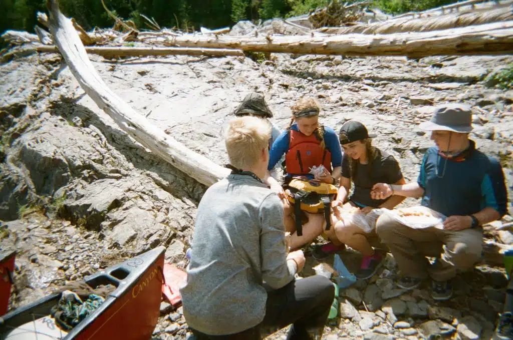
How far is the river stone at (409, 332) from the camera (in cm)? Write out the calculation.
Opposite edges: (401, 332), (417, 330)
Physical size ≈ 13.0 cm
Size in pixels = sqrt((417 - 401)^2 + (332 - 330)^2) = 16 px
Focal length ≈ 330 px
Depth = focal length * physical size / size in pixels = 330 * 13.0 / 16 = 268.1 cm
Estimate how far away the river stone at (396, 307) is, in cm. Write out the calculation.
Opposite edges: (382, 308), (407, 308)
Physical size ≈ 21.3 cm
Size in pixels = 407 - 382 = 25 px
Depth = focal length * physical size / size in pixels = 330 * 21.3 / 25 = 281.2 cm
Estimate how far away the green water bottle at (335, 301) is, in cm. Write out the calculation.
Opposite edges: (336, 284), (330, 320)
Physical size ≈ 31.3 cm
Size in pixels = sqrt((336 - 330)^2 + (320 - 284)^2) = 36 px
Depth = focal length * physical size / size in pixels = 330 * 31.3 / 36 = 286.9 cm
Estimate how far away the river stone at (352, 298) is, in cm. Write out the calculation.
Opposite edges: (341, 290), (361, 303)
Physical size ≈ 21.9 cm
Size in pixels = sqrt((361 - 341)^2 + (303 - 290)^2) = 24 px
Depth = focal length * physical size / size in pixels = 330 * 21.9 / 24 = 301.1 cm
